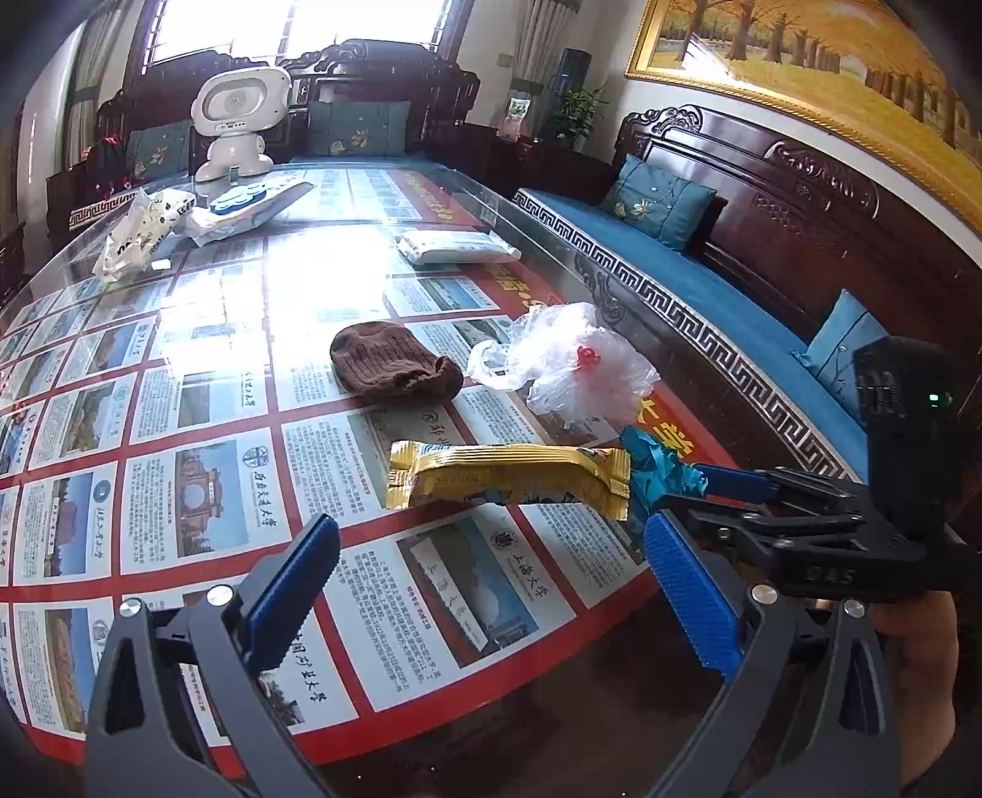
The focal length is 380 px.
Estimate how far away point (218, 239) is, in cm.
33.3
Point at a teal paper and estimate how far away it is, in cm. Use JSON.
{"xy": [657, 469], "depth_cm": 18.7}
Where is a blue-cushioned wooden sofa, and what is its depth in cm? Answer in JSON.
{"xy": [705, 288], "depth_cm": 99.1}
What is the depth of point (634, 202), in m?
1.36
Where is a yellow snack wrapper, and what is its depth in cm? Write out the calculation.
Location: (509, 476)
Endpoints: (392, 469), (628, 485)
Apparent size = sqrt((628 - 392)**2 + (485 - 469)**2) = 237 px
True size ~ 11.4 cm
Depth = focal length * true size / apparent size = 380 * 11.4 / 237 = 18.3 cm
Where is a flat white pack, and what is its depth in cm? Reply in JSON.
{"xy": [457, 245], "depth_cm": 39.0}
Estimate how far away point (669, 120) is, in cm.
123.2
